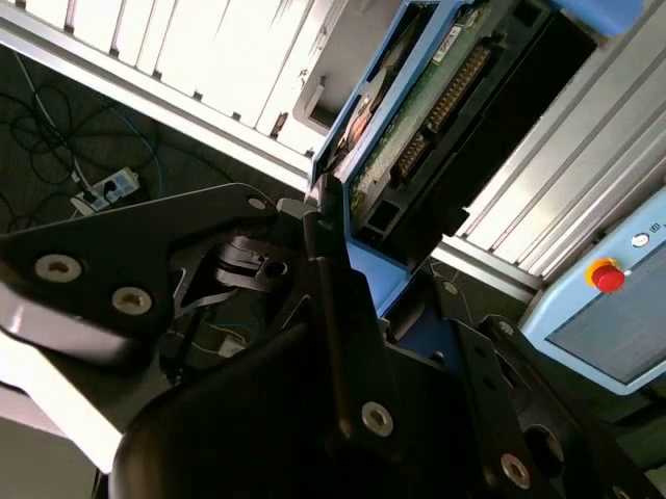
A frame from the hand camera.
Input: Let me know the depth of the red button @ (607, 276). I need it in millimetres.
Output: 434
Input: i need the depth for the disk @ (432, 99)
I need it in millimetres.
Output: 121
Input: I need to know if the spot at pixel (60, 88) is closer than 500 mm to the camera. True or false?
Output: false
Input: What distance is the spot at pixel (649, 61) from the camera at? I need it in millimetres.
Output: 377
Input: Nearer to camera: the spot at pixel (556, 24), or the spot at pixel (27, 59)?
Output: spot at pixel (556, 24)
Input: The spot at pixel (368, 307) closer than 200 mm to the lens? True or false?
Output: true
